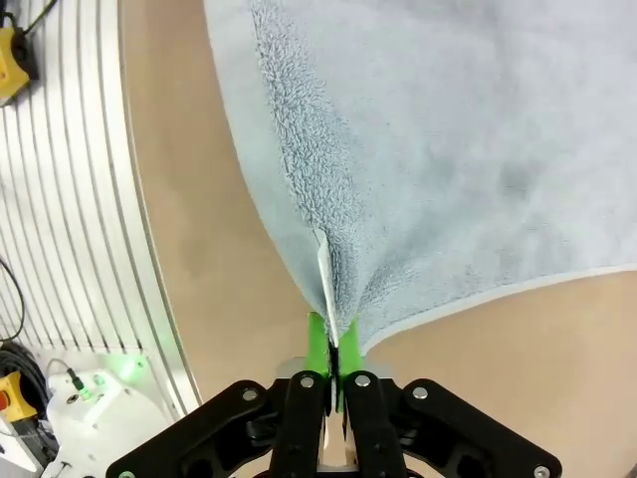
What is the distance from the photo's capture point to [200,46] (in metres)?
0.185

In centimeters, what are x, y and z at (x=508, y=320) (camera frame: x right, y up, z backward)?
(13.9, -5.6, -24.0)

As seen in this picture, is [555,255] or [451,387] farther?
[451,387]

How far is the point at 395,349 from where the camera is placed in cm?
24.9

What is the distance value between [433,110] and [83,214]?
38.9cm

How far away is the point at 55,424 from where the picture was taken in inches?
14.29

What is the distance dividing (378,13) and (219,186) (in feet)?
0.449

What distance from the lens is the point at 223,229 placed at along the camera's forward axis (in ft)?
0.729

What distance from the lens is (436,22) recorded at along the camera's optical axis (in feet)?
0.547

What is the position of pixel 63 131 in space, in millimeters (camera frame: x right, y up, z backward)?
(-297, 130, -331)

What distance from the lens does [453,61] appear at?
17.5 cm

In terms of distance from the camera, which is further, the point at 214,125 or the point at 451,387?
the point at 451,387

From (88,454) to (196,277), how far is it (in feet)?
1.012

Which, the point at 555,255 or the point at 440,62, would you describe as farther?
the point at 555,255

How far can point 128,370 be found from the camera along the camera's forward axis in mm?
419

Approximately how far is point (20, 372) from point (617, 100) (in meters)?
0.821

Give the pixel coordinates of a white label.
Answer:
(323, 270)

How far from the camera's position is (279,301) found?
0.779 feet
